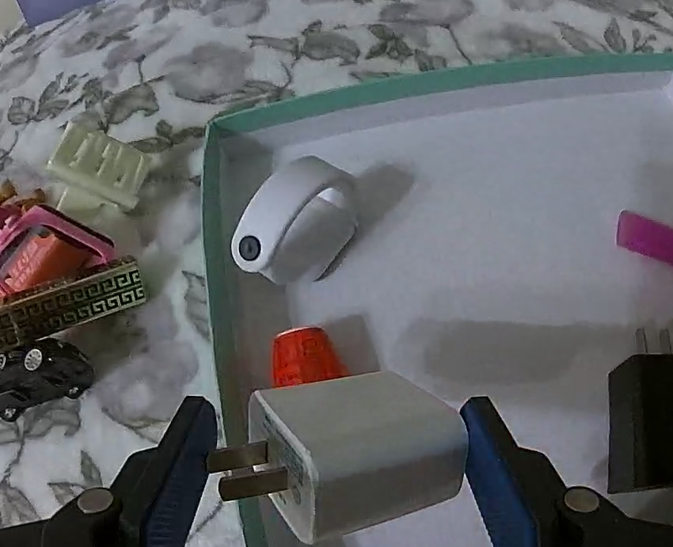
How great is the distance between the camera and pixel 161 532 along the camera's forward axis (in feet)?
0.239

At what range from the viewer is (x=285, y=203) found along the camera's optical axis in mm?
175

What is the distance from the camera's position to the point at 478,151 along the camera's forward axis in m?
0.233

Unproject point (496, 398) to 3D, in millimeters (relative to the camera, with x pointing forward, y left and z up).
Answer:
(179, -63, -49)

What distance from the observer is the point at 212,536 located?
0.547 ft

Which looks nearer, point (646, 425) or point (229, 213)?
point (646, 425)

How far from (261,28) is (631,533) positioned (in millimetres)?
340

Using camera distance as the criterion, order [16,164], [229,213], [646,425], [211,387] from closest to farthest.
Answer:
[646,425], [211,387], [229,213], [16,164]

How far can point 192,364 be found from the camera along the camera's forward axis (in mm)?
201

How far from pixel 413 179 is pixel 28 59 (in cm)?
36.8

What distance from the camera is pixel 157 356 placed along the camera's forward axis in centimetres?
20.4

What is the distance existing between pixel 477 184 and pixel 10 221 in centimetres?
21.9

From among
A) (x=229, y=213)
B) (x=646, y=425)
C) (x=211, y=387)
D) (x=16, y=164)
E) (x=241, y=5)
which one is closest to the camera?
(x=646, y=425)

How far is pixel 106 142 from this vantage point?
0.219 metres

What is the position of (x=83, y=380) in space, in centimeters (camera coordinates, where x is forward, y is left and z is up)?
(19.4, 11.4, -4.8)

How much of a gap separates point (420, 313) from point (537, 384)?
5.7cm

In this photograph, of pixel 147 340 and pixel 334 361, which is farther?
pixel 147 340

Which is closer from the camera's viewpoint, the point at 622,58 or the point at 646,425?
the point at 646,425

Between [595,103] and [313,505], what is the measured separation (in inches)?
10.37

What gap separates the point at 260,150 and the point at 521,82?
145mm

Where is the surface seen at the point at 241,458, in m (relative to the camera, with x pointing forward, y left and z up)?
(0.109, 0.023, -0.044)

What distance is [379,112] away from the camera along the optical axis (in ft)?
0.785

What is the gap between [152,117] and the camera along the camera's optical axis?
0.274 metres
